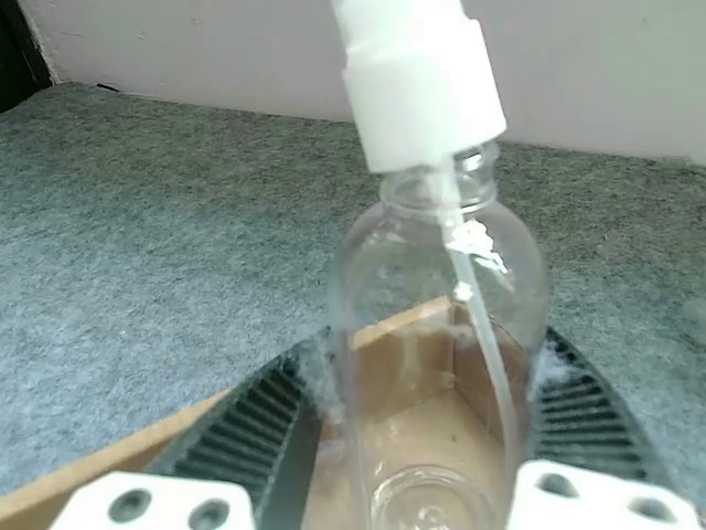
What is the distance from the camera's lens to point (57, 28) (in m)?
0.382

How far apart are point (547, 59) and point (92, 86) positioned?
345 mm

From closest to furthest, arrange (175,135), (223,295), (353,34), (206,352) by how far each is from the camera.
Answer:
(353,34) < (206,352) < (223,295) < (175,135)

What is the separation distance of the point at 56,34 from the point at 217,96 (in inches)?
5.79

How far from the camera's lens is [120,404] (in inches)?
7.17

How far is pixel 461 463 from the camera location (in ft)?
0.485

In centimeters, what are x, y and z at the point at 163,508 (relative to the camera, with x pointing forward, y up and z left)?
(7.2, -3.5, 2.7)

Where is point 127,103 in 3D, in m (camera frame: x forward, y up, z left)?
(0.378, 0.122, 0.171)

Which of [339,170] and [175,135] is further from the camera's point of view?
[175,135]

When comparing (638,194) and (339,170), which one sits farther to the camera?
(339,170)

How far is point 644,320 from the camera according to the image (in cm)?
19.2

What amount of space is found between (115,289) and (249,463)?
0.170 metres

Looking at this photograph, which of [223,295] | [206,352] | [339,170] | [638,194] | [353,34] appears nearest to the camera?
[353,34]

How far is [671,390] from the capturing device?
0.558 feet

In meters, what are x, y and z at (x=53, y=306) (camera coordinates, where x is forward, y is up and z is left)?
(0.223, -0.019, 0.134)

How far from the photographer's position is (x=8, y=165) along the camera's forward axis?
0.321 metres

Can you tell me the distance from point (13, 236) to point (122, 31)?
0.593 feet

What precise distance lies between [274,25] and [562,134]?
0.185 m

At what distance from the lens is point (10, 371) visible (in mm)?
197

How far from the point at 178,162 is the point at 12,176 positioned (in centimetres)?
10.5

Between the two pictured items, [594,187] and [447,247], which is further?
[594,187]

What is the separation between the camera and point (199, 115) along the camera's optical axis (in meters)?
0.357

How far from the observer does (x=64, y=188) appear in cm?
29.6
